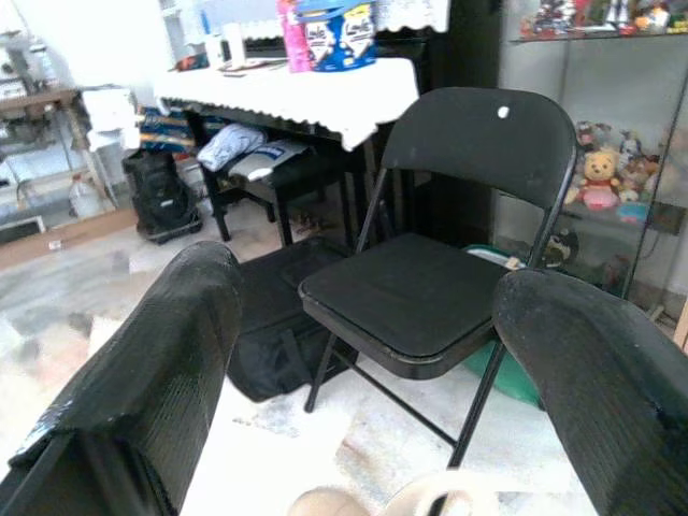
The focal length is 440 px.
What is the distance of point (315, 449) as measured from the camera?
1.088 meters

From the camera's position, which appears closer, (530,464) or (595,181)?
(530,464)

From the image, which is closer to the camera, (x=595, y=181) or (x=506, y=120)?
(x=506, y=120)

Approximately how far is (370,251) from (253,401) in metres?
0.572

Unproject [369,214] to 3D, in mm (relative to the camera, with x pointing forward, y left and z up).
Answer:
(1076, -57, 113)

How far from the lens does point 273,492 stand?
1.003 m

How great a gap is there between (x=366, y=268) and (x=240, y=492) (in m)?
0.602

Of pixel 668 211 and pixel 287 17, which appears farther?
pixel 287 17

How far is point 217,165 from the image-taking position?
162.4 cm

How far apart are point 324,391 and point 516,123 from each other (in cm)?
86.0

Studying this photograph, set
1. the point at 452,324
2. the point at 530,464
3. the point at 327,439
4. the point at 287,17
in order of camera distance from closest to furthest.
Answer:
the point at 452,324 → the point at 530,464 → the point at 327,439 → the point at 287,17

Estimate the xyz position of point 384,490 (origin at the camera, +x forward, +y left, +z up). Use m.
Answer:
(0.975, -0.086, -0.519)

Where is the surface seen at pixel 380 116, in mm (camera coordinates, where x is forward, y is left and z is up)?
(1145, -89, 380)

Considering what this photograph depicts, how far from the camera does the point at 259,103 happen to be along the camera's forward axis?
1380 millimetres

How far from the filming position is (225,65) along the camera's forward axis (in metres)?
1.654

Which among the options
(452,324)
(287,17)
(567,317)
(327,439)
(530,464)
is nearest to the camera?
(567,317)

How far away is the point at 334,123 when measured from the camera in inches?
43.79

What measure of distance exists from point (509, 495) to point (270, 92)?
1228 millimetres

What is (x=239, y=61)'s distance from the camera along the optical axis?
1613 mm

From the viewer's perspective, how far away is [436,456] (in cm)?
103.0

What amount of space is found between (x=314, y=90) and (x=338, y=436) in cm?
90.9

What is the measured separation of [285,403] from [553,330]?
1229 millimetres

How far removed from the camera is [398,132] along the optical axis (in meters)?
1.050
